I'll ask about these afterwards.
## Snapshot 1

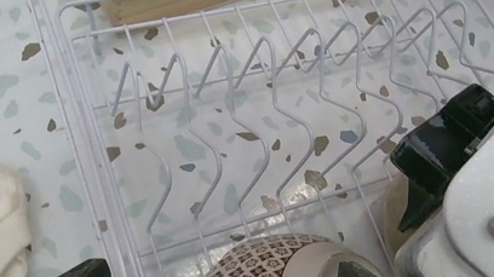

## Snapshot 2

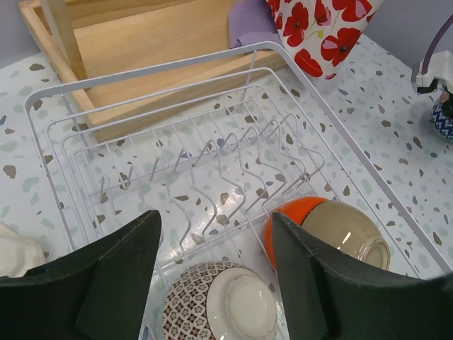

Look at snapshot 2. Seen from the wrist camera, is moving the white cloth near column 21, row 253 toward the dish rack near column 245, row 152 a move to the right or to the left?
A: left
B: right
B
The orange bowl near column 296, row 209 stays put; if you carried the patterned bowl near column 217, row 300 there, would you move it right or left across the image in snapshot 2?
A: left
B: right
B
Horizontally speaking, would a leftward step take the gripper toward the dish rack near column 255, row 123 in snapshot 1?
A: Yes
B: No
B
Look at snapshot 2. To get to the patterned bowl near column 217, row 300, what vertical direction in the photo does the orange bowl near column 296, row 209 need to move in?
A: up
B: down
B
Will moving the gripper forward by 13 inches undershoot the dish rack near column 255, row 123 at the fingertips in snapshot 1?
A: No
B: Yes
A
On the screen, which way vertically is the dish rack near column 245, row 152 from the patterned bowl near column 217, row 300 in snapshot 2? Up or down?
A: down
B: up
B
